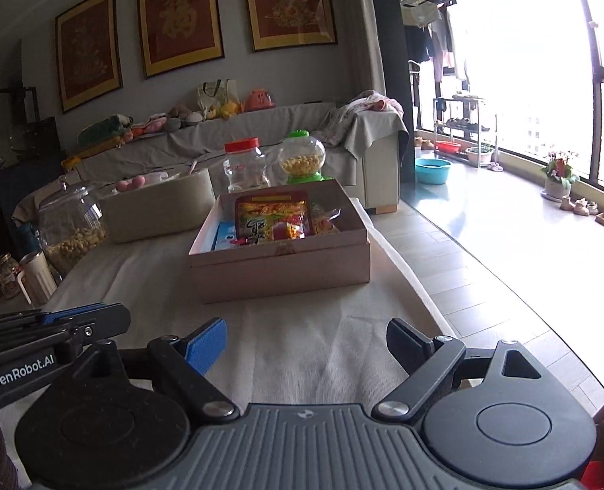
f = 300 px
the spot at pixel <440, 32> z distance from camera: 2.145m.
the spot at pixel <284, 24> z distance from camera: 1.894m.
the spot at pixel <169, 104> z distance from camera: 2.025m.
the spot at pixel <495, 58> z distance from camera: 2.043m.
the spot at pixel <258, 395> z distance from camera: 0.213m.
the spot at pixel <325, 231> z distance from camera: 0.347m.
